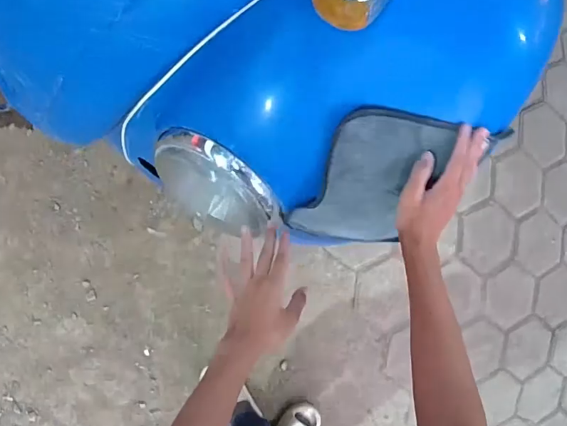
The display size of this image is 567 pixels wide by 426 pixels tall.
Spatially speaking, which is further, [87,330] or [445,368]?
[87,330]

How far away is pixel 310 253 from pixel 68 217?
2.295 ft

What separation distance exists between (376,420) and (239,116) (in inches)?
38.35

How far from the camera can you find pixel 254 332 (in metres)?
0.52

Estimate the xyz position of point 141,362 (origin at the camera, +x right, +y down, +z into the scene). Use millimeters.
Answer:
(-413, 422, 1157)

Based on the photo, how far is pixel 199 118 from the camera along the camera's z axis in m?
0.63

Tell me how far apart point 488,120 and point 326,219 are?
0.27 metres

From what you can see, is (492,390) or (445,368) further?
(492,390)

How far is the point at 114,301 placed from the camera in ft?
3.79

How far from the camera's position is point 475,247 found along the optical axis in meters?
1.20

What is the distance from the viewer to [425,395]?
1.401 feet

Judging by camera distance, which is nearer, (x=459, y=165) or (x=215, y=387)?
(x=215, y=387)

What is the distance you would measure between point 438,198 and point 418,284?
0.355 feet

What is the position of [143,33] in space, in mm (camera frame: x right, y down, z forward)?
(-178, -225, 498)

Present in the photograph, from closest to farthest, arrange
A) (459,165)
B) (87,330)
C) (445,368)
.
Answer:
1. (445,368)
2. (459,165)
3. (87,330)

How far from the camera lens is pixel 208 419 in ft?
1.38

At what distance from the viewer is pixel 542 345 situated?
3.962 ft

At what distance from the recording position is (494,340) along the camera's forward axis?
119.0 cm

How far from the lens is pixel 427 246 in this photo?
0.51m

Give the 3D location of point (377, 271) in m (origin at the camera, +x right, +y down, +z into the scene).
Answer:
(0.258, 0.159, 1.176)

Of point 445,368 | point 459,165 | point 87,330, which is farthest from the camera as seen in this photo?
point 87,330

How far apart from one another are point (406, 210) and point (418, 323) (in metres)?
0.14

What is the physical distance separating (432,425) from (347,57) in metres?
0.44
